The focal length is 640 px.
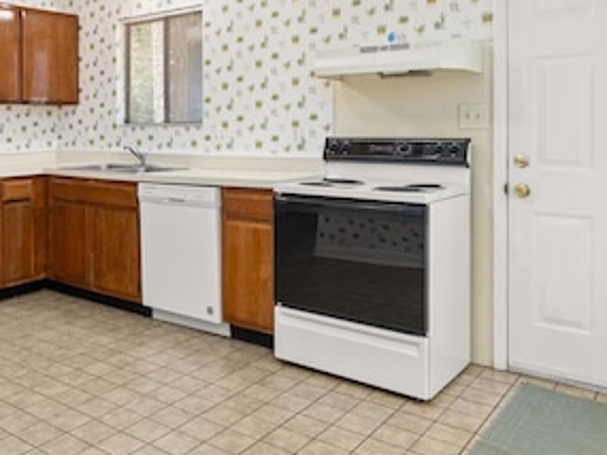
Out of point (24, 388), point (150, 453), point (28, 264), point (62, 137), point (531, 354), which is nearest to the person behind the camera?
point (150, 453)

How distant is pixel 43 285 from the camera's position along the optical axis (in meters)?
4.67

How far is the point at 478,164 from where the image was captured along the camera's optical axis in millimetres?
3524

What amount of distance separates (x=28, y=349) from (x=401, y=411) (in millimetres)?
1929

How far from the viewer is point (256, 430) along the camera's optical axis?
275cm

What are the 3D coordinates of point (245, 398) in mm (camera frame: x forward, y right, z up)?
(3047, -283, -767)

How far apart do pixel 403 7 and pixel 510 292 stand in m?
1.56

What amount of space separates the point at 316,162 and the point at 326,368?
1228 millimetres

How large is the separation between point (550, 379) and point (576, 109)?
1.29 meters

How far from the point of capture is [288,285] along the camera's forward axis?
339cm

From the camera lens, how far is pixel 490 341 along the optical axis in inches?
142

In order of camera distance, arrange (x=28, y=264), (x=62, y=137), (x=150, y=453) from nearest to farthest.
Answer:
(x=150, y=453), (x=28, y=264), (x=62, y=137)

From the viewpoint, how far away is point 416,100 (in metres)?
3.59

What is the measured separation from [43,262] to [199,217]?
1519 mm

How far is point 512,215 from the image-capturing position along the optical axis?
11.4ft

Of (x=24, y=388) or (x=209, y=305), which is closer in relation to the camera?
(x=24, y=388)

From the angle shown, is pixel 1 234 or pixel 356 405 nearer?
pixel 356 405

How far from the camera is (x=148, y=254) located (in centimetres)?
402

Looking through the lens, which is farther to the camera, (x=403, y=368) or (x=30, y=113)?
(x=30, y=113)

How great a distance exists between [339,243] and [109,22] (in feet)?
9.34

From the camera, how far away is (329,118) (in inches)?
152

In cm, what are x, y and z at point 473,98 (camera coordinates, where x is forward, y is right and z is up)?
(347, 83, 67)

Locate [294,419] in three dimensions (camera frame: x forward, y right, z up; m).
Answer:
(2.88, -0.06, -0.79)
